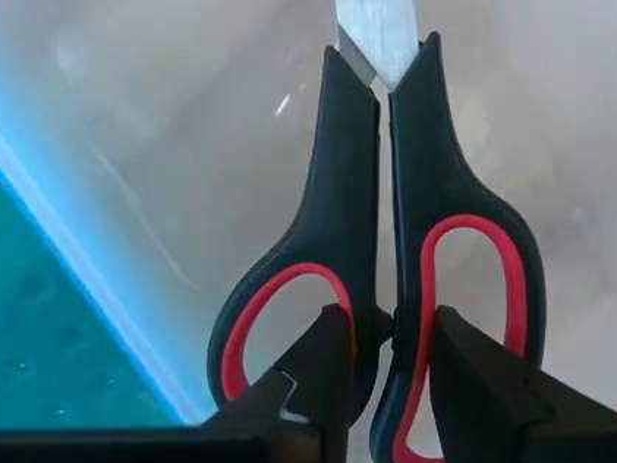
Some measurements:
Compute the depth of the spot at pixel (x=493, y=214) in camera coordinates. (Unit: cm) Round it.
about 10 cm
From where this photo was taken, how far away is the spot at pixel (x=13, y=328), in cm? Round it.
about 14 cm
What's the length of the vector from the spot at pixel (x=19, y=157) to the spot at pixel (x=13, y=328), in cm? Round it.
about 5 cm
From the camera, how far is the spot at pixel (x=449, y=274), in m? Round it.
about 0.15 m
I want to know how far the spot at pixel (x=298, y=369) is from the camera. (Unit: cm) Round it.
about 7 cm
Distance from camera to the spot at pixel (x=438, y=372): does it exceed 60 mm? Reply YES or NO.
YES
